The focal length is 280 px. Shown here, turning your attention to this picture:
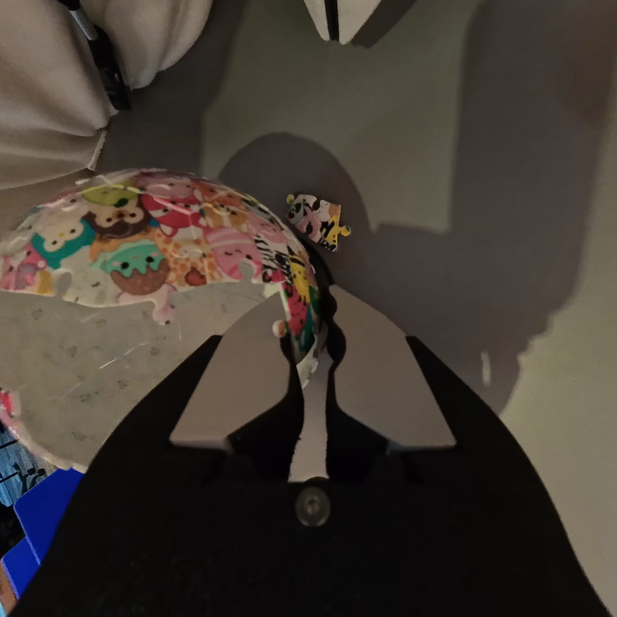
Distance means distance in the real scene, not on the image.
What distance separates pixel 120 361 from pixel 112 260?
28mm

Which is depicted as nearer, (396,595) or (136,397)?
(396,595)

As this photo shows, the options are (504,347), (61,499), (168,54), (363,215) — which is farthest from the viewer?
(61,499)

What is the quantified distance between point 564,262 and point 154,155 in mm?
276

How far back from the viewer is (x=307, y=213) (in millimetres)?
163

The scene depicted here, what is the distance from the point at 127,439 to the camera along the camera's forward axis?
6.4 centimetres

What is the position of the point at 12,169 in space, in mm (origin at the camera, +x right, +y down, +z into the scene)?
(-212, -99, 211)

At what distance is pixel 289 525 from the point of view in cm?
4.6

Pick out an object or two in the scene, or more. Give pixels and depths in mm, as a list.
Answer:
- colourful cartoon-printed puzzle ball (155,244): 78 mm

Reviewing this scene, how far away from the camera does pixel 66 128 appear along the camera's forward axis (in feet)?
0.684

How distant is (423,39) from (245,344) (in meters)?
0.151

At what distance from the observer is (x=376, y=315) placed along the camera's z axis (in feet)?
0.338

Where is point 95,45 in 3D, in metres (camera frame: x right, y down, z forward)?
(-0.116, -0.144, 0.161)

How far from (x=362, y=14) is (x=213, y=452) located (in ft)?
0.497

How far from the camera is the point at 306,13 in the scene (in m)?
0.149

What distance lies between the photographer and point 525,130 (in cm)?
11.1

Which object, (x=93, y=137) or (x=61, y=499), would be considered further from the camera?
(x=61, y=499)

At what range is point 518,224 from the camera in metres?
0.117
